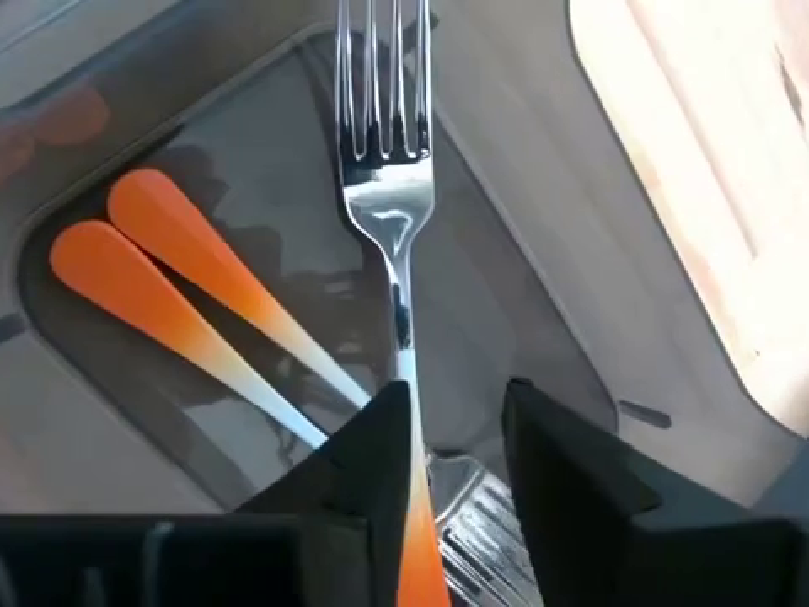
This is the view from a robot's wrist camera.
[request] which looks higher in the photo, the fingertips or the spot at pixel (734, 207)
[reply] The spot at pixel (734, 207)
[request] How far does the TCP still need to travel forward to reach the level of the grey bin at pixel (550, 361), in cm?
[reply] 7.5 cm
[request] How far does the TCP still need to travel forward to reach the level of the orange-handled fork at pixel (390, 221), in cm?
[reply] 5.9 cm
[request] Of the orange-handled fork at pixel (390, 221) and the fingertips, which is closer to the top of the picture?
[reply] The orange-handled fork at pixel (390, 221)
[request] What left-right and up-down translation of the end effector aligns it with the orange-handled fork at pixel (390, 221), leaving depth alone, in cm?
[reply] Left 1.6 cm; up 2.3 cm
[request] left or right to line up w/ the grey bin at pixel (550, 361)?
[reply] Right
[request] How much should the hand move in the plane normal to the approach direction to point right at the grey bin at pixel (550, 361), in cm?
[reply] Right 3.8 cm; down 2.9 cm
